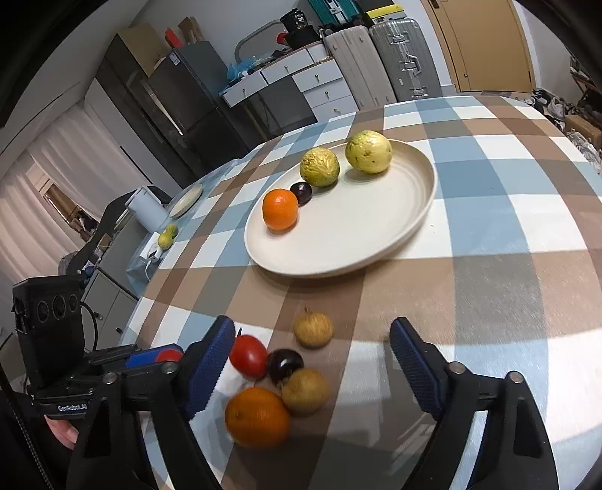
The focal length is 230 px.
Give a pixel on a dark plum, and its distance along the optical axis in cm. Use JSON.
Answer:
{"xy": [301, 193], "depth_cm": 24.9}

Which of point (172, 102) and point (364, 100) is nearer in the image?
point (364, 100)

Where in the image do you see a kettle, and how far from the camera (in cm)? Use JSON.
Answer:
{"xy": [147, 205], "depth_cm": 89.0}

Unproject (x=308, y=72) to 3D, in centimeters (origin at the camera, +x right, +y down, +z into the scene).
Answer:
(-2.3, -134.3, 124.0)

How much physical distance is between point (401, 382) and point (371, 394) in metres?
0.019

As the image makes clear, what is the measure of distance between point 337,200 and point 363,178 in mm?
42

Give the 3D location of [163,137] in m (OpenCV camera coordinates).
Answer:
(-1.696, -1.415, 1.961)

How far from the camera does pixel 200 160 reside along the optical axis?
218.1 centimetres

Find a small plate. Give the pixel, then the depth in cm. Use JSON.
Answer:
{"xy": [186, 202], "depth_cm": 84.2}

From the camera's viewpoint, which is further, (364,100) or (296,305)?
(364,100)

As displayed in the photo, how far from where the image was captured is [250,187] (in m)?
0.386

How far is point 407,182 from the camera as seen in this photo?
0.204m

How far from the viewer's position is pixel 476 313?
113 mm

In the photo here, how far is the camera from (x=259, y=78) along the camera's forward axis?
1312mm

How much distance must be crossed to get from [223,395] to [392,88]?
1.801 meters

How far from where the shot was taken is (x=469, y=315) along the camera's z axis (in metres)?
0.115

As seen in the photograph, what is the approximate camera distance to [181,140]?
1.967 metres

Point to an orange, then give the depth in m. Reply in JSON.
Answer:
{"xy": [258, 417], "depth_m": 0.103}

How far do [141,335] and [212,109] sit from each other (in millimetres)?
2031

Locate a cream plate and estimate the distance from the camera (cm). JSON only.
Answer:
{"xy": [361, 234], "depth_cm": 19.3}

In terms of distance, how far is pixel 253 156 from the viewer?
524mm

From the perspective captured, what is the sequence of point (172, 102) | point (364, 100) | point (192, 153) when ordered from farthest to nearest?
1. point (192, 153)
2. point (172, 102)
3. point (364, 100)
